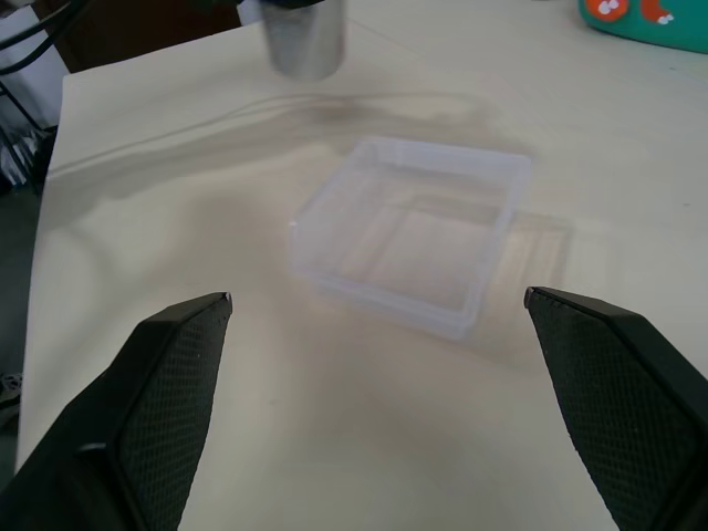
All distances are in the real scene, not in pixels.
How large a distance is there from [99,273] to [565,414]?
285 mm

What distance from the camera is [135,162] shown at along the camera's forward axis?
0.39 metres

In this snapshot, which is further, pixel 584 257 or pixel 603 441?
pixel 584 257

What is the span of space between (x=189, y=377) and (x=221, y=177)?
291mm

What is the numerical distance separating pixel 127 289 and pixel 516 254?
0.23 meters

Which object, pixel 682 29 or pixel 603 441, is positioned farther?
pixel 682 29

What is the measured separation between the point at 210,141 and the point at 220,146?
0.65 inches

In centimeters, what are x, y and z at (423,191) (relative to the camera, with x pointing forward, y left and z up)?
(29.7, -5.3, 4.6)

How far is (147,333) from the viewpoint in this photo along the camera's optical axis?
73mm

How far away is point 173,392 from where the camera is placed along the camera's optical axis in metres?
0.07

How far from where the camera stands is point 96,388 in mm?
62

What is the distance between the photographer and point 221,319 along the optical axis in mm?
99

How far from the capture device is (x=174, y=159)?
1.239ft

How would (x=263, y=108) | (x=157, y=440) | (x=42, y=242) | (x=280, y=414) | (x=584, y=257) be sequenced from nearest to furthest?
(x=157, y=440)
(x=280, y=414)
(x=584, y=257)
(x=42, y=242)
(x=263, y=108)

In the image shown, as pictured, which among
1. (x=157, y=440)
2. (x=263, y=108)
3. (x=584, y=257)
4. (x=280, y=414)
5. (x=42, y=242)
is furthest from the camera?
(x=263, y=108)

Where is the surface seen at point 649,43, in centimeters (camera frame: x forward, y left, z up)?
(42.8, -30.2, 21.2)

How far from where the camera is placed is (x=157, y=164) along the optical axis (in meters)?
0.38

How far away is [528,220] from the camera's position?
0.876 feet

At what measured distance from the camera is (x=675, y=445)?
0.192 feet

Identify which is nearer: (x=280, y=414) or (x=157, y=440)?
(x=157, y=440)

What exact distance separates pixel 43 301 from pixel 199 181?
5.41 inches

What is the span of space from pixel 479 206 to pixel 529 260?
0.05 m

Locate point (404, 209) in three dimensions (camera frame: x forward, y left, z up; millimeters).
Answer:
(287, -39, 32)
